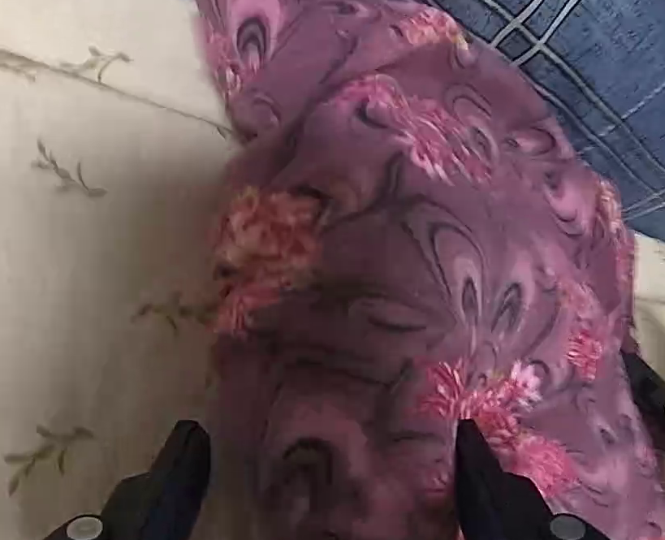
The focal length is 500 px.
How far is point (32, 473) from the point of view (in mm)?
117

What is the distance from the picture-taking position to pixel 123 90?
0.157m

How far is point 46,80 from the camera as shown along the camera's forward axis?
144mm

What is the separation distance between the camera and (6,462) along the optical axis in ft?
0.373

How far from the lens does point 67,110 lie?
0.147 m
